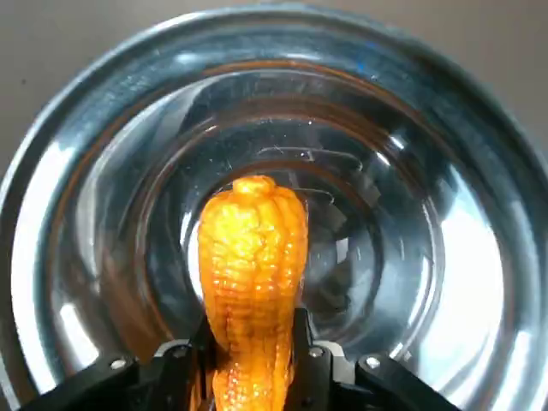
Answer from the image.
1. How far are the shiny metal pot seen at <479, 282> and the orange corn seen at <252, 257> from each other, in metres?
0.14 metres
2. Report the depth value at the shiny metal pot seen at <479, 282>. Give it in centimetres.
19 centimetres
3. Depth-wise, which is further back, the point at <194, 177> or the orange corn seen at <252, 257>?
the point at <194, 177>
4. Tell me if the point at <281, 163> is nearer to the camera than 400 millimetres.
yep
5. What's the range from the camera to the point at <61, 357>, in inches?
7 inches
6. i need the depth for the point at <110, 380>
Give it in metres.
0.09 metres
